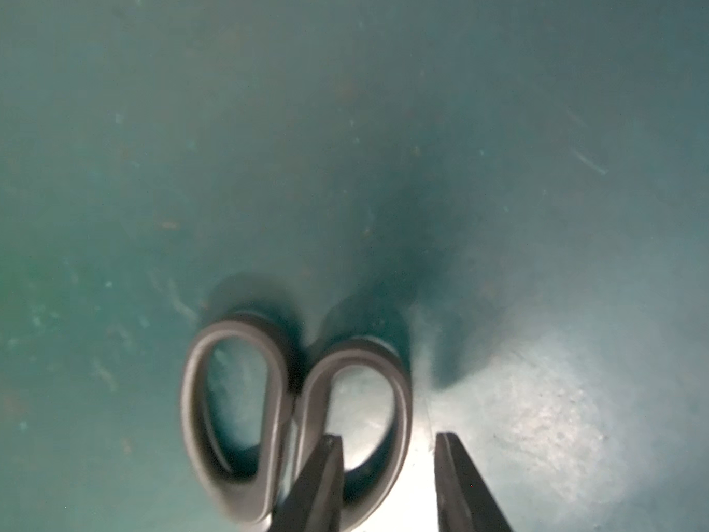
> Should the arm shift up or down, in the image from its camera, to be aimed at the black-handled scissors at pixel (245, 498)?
down
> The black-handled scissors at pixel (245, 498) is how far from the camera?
11.5cm
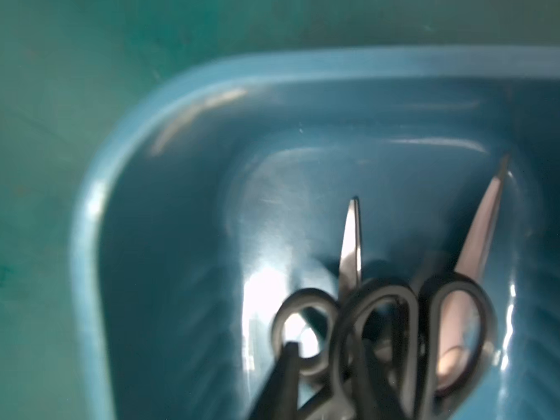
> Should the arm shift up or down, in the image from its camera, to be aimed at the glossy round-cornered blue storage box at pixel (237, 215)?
up
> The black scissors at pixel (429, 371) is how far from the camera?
9.9cm
